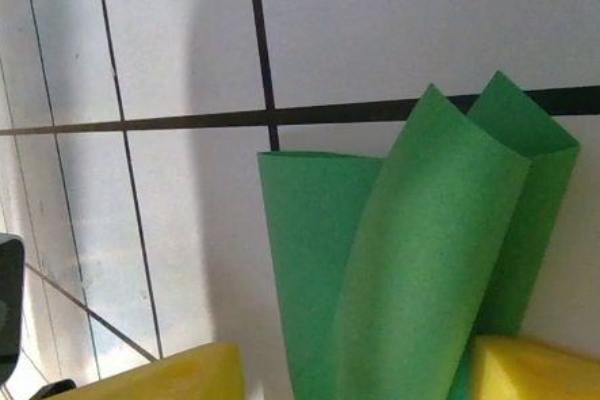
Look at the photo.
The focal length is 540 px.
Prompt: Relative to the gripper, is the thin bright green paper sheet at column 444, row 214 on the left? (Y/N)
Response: N.

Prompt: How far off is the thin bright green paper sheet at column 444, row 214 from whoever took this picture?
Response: Around 7.5 centimetres.

